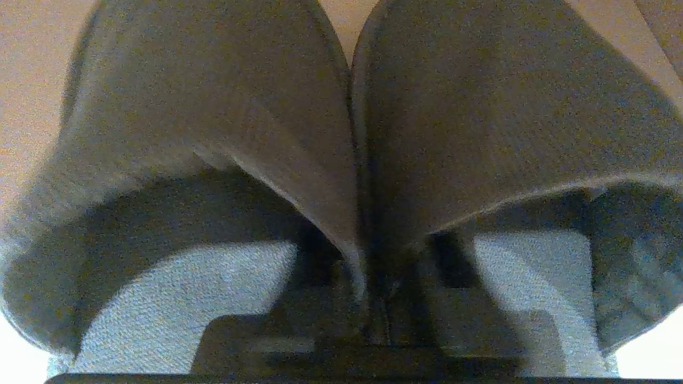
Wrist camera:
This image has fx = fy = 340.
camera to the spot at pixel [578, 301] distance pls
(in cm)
14.0 cm
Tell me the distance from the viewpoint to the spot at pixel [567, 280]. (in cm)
14.0 cm
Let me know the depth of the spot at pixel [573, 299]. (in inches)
5.5 in
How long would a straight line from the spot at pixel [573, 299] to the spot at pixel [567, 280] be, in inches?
0.3 in
